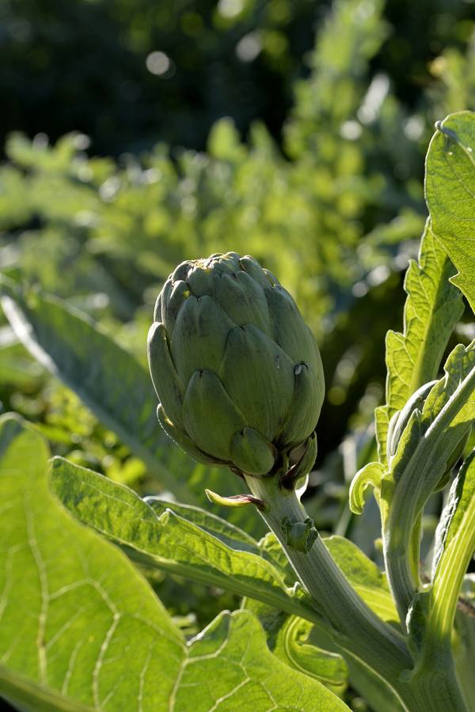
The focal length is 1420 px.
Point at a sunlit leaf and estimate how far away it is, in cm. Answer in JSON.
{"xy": [419, 331], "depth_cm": 66.6}
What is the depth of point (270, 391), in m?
0.590
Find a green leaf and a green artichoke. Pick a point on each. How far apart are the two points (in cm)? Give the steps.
Green leaf: pixel (172, 538), depth ≈ 62.3 cm
Green artichoke: pixel (235, 366), depth ≈ 58.6 cm
Offset in the image plane ≈ 8.1 cm
Depth offset = 62.3 - 58.6 = 3.7 cm
Total distance = √(offset in the image plane² + depth offset²) = √(8.1² + 3.7²) = 8.9 cm
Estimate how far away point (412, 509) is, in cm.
62.0
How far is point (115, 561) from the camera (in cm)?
53.2
